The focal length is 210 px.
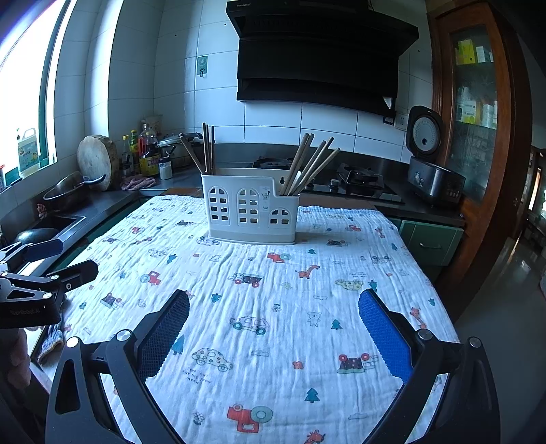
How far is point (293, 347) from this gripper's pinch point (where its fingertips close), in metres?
0.152

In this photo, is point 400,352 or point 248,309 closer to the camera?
point 400,352

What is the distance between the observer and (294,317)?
27.7cm

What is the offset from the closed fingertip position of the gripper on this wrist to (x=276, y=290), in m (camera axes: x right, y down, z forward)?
(0.006, 0.055, 0.192)

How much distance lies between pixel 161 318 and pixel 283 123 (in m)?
1.222

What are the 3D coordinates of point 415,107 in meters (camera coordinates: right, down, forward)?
(0.765, -0.667, 0.776)

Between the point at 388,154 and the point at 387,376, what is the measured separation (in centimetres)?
126.3

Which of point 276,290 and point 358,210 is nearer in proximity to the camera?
point 276,290

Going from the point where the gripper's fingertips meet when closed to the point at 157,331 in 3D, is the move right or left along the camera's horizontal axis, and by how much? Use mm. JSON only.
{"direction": "left", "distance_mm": 49}

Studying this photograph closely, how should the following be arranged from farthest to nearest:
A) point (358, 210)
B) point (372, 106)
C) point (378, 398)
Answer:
point (372, 106), point (358, 210), point (378, 398)

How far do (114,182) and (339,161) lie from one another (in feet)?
4.006

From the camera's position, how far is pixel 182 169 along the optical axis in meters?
1.078

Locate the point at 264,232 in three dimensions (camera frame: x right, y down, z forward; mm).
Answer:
(-15, 0, 428)

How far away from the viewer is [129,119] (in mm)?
885

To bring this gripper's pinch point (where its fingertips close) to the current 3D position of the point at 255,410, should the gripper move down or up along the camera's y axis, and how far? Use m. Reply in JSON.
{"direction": "down", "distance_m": 0.147}

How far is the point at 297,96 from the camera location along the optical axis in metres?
0.957

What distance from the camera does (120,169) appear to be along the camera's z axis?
79.9 centimetres

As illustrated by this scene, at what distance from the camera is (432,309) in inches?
10.55

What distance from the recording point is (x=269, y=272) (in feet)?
1.170

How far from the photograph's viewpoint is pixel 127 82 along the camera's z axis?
2.460 ft

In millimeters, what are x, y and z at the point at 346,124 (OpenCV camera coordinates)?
(432, -625, 1048)

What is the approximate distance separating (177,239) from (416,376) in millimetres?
476

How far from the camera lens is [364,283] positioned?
335mm

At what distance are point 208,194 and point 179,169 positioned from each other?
832 mm

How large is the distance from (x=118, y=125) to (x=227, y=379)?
1.267 metres

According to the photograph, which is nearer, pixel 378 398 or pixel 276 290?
pixel 378 398

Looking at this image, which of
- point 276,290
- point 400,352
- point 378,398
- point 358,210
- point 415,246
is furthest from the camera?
point 415,246
